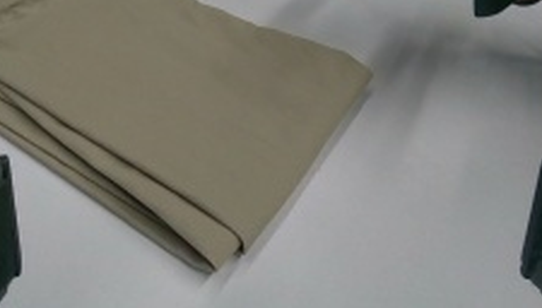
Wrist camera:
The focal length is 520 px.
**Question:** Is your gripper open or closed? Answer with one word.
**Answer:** Open

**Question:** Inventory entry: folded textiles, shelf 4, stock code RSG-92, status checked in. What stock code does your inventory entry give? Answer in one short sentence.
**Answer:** The stock code is RSG-92.

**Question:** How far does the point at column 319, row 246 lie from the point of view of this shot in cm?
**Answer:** about 25.6 cm

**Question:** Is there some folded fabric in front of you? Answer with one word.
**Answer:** Yes

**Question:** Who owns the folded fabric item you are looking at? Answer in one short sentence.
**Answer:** I can't tell from the photo who owns it.

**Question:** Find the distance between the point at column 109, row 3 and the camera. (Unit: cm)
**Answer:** about 34.1 cm

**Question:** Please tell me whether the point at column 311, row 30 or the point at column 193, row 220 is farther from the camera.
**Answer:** the point at column 311, row 30

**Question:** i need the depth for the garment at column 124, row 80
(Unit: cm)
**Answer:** about 29.4 cm

